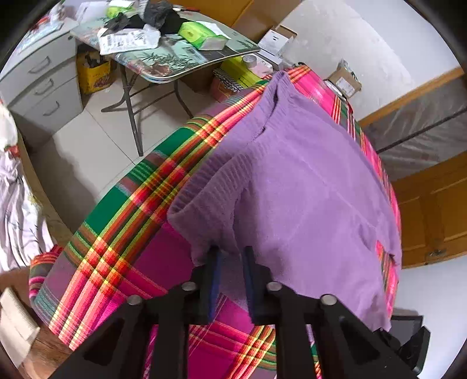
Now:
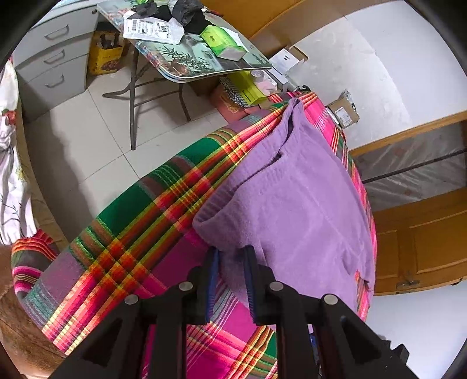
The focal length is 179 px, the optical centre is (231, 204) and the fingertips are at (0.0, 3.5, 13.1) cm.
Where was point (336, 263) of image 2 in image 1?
[352, 239]
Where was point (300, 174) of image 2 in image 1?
[292, 147]
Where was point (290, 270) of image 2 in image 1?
[292, 252]
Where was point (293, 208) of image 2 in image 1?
[287, 184]
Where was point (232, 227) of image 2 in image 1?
[212, 213]
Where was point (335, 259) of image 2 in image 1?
[350, 235]
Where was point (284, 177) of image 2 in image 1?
[271, 152]
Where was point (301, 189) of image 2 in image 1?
[295, 162]
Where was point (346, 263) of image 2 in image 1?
[364, 239]
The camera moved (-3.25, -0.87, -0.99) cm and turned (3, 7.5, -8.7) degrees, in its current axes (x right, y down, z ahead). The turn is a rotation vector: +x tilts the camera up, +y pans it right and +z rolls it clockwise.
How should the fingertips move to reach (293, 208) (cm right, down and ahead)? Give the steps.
Same point in image 1: (287, 184)
Lens distortion: small
With the camera's turn undone = (287, 184) rotated by (-3, -7.5, 8.7) degrees = (264, 201)
Shift in x = 264 − 293 = -29 px
Pixels from centre = 264 − 231 = 33 px
Depth = (focal length × move right − pixels from centre × move ahead) / shift = (179 × (-3.25) − 33 × (-0.99)) / (-29) = (-581.75 − (-32.67)) / (-29) = -549.08 / (-29) = 18.9 cm
Right of the camera ≈ 6.8 cm
Down from the camera ≈ 0.4 cm
Offset = (right, down, depth) − fingertips = (6.8, 0.4, 18.9) − (0.0, 3.5, 13.1) = (6.8, -3.1, 5.8) cm
Would closing now pinch that exact spot? no
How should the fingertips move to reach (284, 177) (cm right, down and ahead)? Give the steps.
Same point in image 1: (271, 152)
Lens distortion: small
With the camera's turn undone = (271, 152) rotated by (-3, -7.5, 8.7) degrees = (253, 168)
Shift in x = 253 − 284 = -31 px
Pixels from centre = 253 − 231 = 22 px
Depth = (focal length × move right − pixels from centre × move ahead) / shift = (179 × (-3.25) − 22 × (-0.99)) / (-31) = (-581.75 − (-21.78)) / (-31) = -559.97 / (-31) = 18.1 cm
Right of the camera ≈ 5.6 cm
Down from the camera ≈ -2.8 cm
Offset = (right, down, depth) − fingertips = (5.6, -2.8, 18.1) − (0.0, 3.5, 13.1) = (5.6, -6.3, 5.0) cm
Would closing now pinch that exact spot? no
